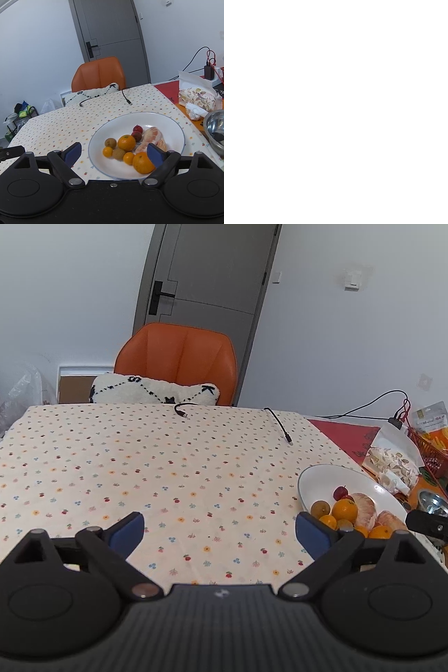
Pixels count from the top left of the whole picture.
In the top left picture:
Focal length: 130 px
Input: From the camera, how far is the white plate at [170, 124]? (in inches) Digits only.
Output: 10.8
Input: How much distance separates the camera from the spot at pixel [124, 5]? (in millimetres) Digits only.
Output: 1332
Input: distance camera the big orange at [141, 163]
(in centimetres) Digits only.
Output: 20.2
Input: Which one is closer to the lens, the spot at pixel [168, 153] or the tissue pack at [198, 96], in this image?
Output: spot at pixel [168, 153]
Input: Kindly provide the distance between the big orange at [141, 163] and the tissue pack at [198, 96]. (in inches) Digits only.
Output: 10.4
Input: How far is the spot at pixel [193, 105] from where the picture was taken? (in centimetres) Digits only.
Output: 30.5
